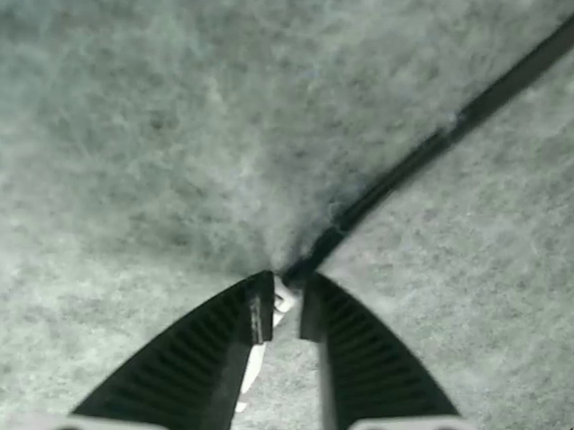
Question: what depth is the surface at x=369, y=181 at
A) 15 cm
B) 11 cm
C) 8 cm
D) 22 cm
Answer: B)

Question: Is the gap between the camera and the surface at x=375, y=76 smaller than 20 cm?
A) No
B) Yes
Answer: B)

Question: What's the depth of the surface at x=274, y=210 in this frame?
A) 23 cm
B) 11 cm
C) 5 cm
Answer: B)

